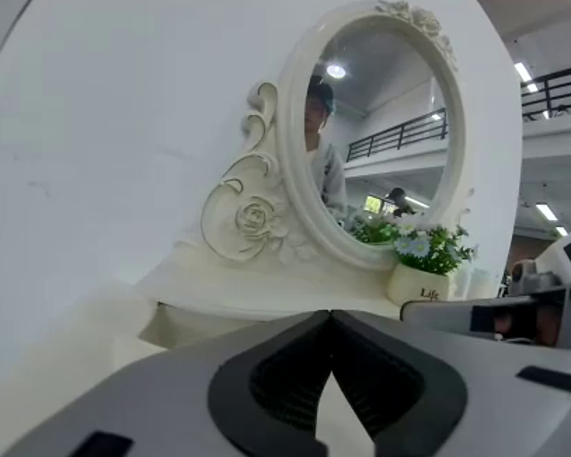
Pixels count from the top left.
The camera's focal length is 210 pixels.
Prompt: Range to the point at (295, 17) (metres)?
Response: Approximately 0.316 metres.

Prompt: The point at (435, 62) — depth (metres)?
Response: It's 0.378 metres away.

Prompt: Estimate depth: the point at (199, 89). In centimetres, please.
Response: Around 32.8 centimetres.

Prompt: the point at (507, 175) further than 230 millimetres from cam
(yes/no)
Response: Yes.

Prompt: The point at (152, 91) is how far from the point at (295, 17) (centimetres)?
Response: It's about 31.4 centimetres.

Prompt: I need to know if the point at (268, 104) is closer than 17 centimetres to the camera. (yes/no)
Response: No.

